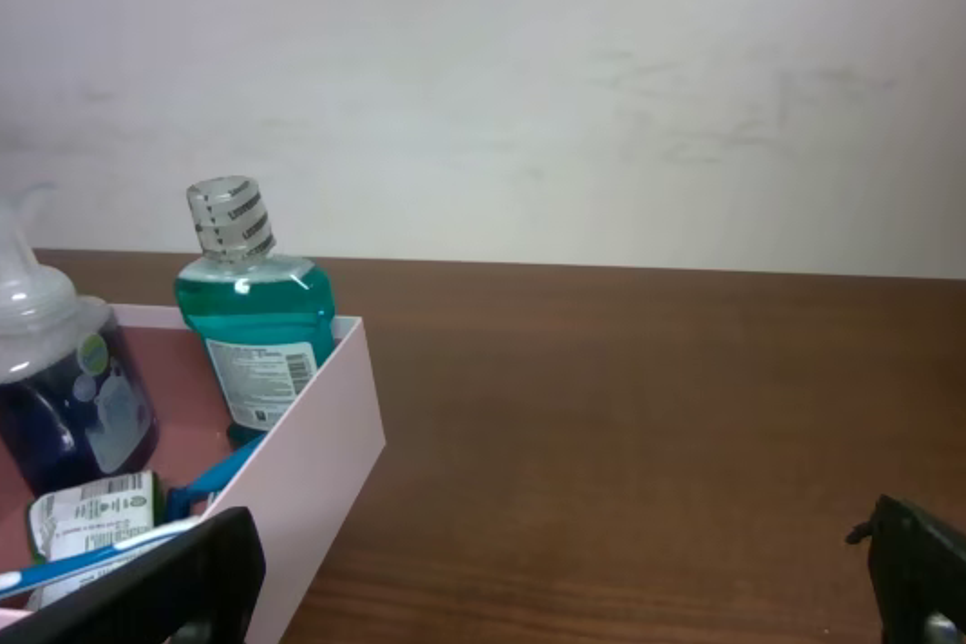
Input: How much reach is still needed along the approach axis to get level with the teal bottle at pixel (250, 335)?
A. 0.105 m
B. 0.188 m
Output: B. 0.188 m
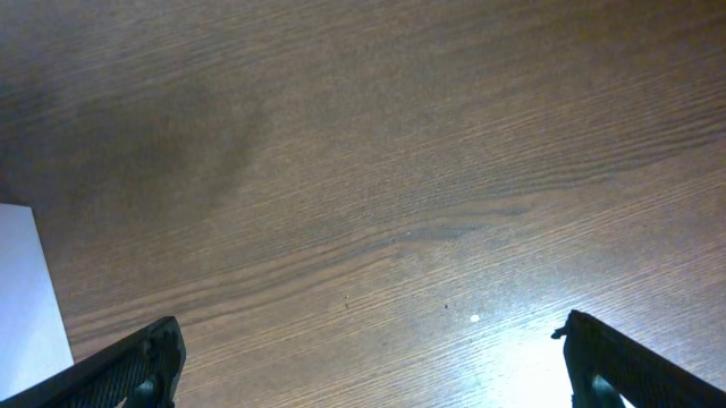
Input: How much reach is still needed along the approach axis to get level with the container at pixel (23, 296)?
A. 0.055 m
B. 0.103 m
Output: B. 0.103 m
